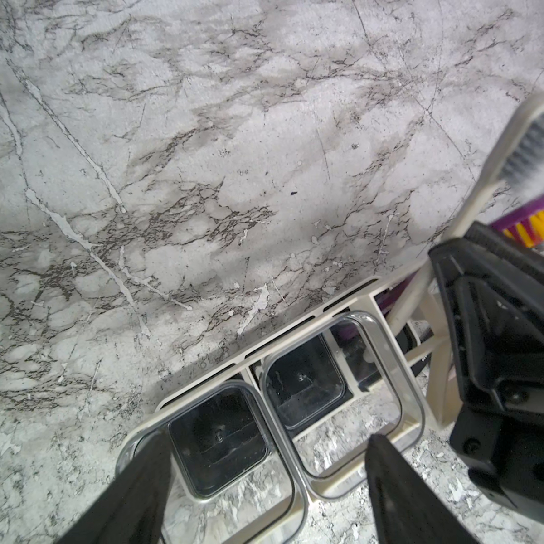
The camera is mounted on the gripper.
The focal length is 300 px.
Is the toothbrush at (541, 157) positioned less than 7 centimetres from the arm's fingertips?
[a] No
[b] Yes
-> [a]
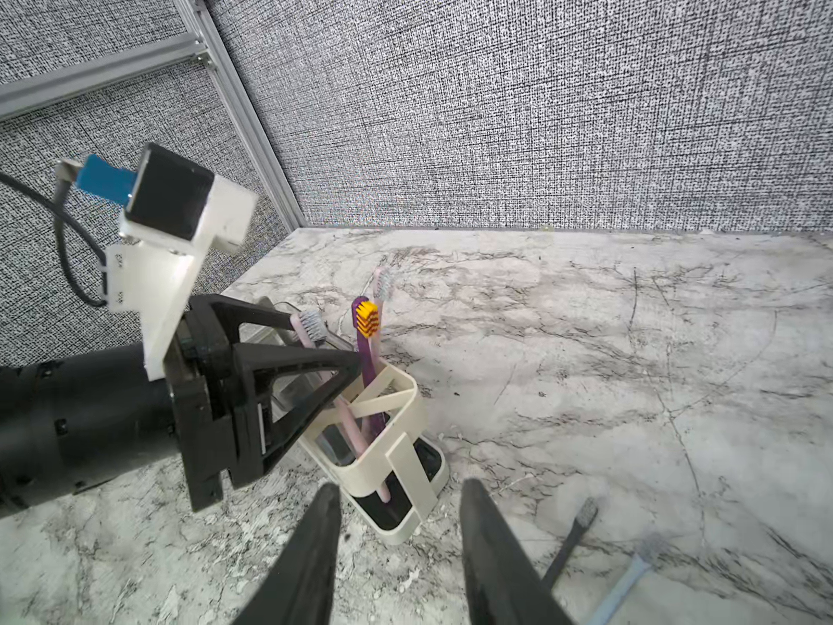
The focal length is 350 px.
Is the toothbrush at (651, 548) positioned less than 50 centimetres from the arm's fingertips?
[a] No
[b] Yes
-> [b]
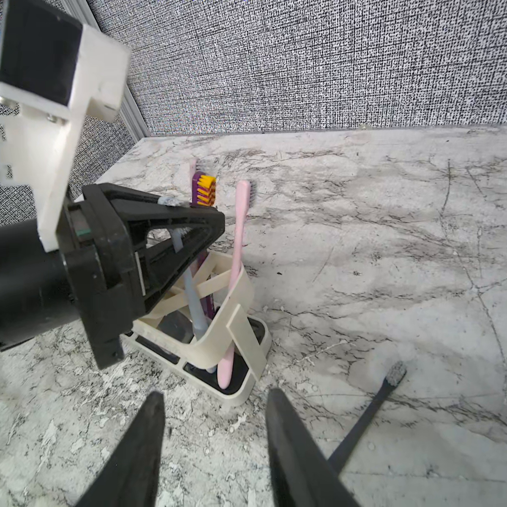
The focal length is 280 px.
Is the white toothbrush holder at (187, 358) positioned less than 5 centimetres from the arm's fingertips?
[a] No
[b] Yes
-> [a]
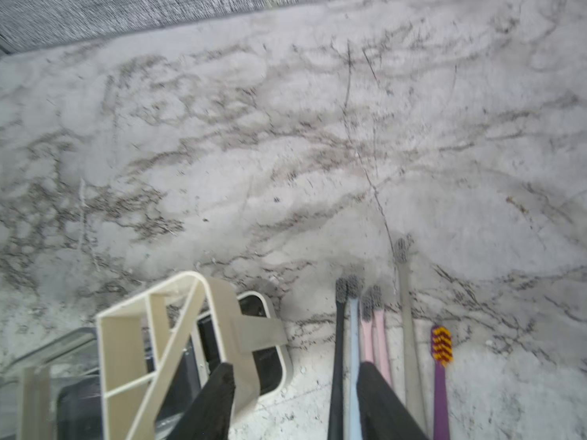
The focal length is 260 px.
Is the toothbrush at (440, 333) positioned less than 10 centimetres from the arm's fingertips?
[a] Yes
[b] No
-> [b]
